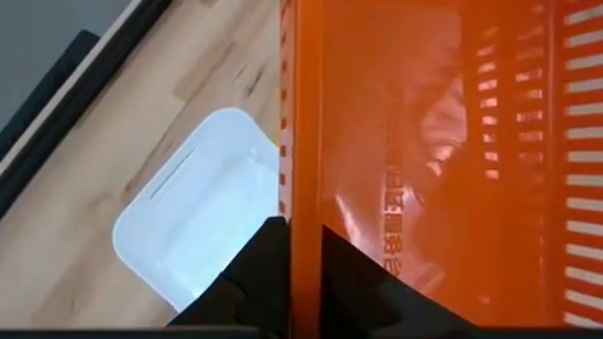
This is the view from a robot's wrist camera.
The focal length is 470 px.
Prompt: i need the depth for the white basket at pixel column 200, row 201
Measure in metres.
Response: 0.346 metres

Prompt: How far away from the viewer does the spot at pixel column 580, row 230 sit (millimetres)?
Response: 219 millimetres

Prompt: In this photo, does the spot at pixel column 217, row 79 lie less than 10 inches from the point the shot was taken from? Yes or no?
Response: No

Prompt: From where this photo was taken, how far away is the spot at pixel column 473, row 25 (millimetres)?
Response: 219 millimetres

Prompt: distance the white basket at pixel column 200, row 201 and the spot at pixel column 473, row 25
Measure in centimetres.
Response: 21.9 centimetres

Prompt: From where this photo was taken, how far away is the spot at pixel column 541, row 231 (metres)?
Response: 0.224 metres

